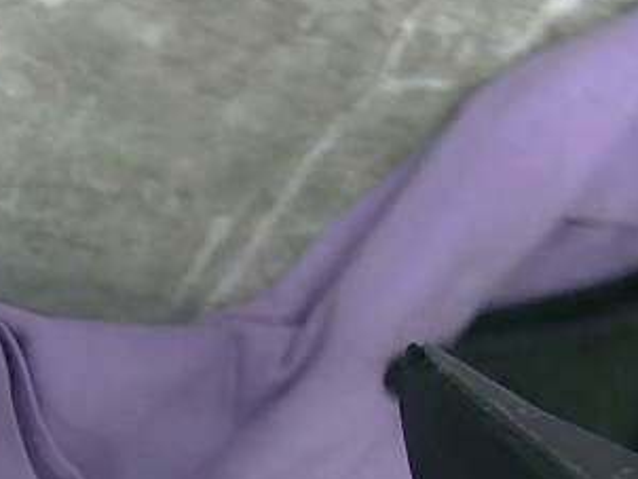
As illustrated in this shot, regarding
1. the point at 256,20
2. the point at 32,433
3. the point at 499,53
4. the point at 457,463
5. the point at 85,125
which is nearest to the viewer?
the point at 457,463

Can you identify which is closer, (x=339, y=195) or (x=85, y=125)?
(x=85, y=125)

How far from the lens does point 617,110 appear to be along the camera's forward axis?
32.4 cm

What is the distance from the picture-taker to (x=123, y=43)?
0.825 ft

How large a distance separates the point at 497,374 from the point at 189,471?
0.321ft

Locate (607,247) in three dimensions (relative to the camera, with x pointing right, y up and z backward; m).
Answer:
(0.111, -0.004, -0.339)

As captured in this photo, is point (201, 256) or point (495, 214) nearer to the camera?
point (201, 256)

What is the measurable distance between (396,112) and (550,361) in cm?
10.3

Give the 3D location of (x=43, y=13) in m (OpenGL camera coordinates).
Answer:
(-0.082, 0.068, -0.240)

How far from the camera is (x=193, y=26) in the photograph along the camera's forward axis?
0.855 feet

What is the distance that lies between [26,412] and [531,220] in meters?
0.19

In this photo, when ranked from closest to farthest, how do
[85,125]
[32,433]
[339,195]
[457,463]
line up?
[457,463] → [32,433] → [85,125] → [339,195]

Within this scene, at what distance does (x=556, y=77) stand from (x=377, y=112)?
0.07 meters

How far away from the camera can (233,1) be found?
0.871ft

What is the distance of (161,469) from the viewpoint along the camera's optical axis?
25.1cm

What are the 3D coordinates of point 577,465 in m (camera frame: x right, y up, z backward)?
(0.027, -0.024, -0.093)

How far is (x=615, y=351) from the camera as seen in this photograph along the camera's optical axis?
0.774 feet

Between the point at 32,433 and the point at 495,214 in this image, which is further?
the point at 495,214

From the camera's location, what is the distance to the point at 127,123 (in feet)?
0.84

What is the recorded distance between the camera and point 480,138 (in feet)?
0.98

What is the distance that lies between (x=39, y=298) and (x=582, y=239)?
20.5 cm

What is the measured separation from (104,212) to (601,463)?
0.628ft

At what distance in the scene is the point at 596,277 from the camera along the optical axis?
1.115 feet
